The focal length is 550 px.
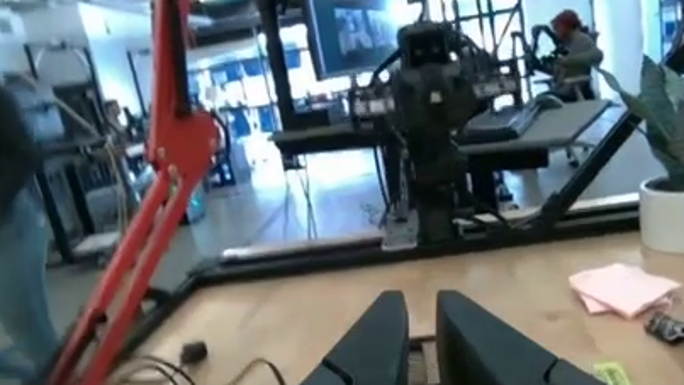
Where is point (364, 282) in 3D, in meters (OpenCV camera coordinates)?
(0.029, 0.117, 0.709)

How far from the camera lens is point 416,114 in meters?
0.57

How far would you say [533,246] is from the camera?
71.6cm

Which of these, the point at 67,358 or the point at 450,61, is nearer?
the point at 67,358

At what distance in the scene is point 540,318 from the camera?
1.729ft

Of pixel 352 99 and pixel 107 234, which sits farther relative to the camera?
pixel 107 234

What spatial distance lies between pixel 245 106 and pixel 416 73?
13.911ft

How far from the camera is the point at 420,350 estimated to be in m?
0.51

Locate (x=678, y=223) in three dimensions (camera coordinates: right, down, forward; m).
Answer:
(0.381, 0.034, 0.602)

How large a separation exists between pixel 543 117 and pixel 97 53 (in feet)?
15.47

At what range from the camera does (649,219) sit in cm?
63.3

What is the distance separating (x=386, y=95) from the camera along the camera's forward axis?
0.59 metres

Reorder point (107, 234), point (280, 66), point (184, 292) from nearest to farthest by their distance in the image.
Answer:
point (184, 292), point (280, 66), point (107, 234)

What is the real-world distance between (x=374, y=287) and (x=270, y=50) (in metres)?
0.99

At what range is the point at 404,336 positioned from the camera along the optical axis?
82 millimetres

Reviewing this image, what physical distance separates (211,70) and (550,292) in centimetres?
444.3

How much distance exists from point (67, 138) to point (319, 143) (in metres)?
3.67

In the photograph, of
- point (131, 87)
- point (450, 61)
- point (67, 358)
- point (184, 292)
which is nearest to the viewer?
point (67, 358)

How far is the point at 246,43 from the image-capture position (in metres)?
4.57

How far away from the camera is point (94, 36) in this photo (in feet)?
16.66

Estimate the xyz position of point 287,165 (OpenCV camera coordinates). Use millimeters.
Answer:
(-150, -75, 1558)

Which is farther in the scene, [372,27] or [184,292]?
[372,27]

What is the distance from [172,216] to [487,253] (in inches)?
18.38
